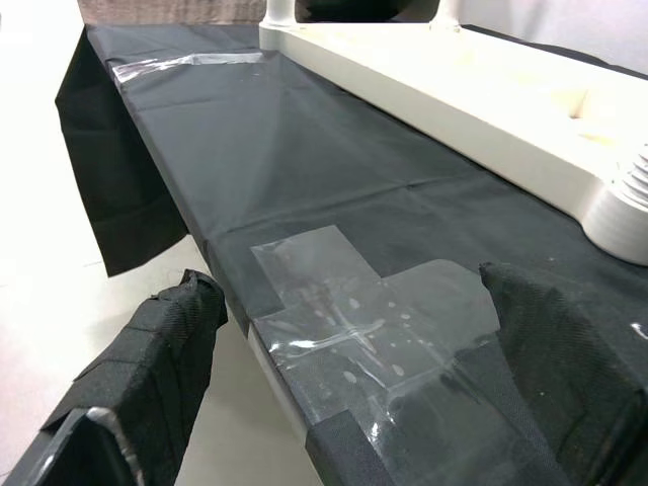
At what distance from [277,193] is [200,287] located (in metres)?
0.195

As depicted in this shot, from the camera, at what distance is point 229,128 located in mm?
358

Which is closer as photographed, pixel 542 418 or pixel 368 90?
pixel 542 418

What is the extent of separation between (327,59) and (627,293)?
15.73 inches

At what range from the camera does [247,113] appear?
386 millimetres

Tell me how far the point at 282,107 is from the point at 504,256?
260mm

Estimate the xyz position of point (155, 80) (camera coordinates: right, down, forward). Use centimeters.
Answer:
(-18.9, -17.6, 43.7)

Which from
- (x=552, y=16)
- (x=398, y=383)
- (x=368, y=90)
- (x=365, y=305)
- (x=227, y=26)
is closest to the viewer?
(x=398, y=383)

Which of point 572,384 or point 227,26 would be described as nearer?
point 572,384

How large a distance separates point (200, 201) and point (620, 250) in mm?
270

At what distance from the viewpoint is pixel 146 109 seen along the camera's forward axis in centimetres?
37.8

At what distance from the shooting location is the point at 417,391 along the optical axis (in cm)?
17.2

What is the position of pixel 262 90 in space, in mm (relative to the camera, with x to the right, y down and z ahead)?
(-74, -164, 438)

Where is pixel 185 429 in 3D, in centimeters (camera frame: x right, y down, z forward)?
(-2.9, 3.7, 8.3)

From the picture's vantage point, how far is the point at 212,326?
98mm

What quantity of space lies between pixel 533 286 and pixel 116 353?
7.9 cm

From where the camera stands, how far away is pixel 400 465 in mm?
147

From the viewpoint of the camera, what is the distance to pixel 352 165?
1.074ft

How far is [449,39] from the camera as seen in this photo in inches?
26.73

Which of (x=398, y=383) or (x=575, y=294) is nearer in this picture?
(x=575, y=294)

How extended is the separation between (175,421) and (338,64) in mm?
473

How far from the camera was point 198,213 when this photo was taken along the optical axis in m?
0.259

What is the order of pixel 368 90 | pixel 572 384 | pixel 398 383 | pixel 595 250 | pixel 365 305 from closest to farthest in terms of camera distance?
pixel 572 384 < pixel 398 383 < pixel 365 305 < pixel 595 250 < pixel 368 90
